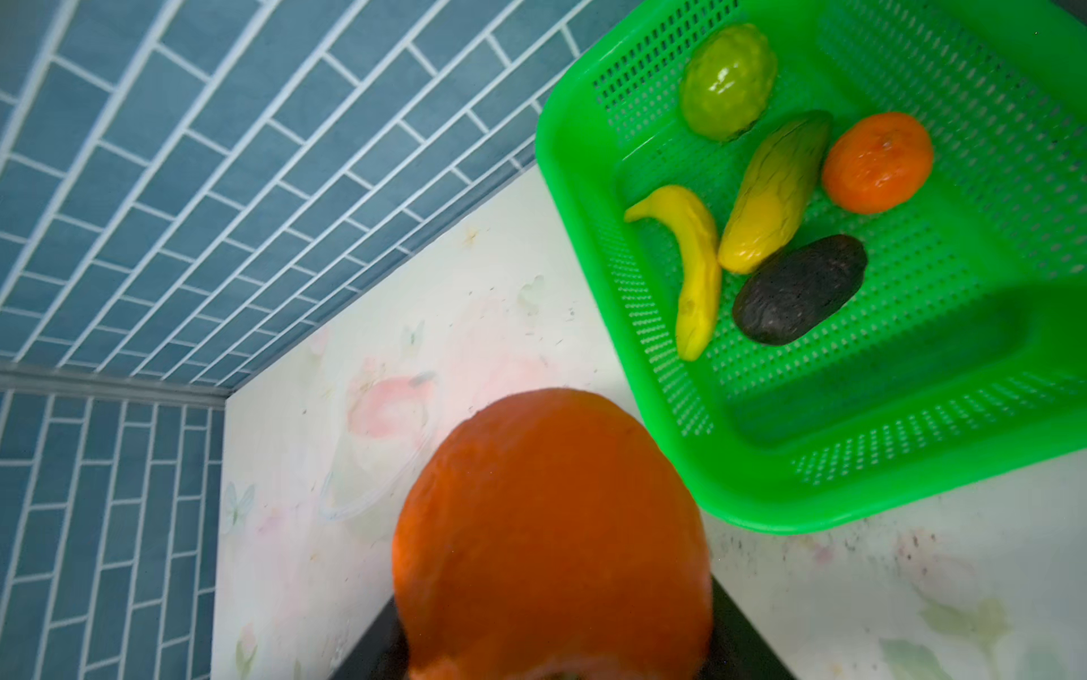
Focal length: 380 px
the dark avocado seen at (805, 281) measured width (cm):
5.2
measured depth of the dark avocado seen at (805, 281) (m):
0.257
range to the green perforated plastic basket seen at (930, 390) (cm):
25.5
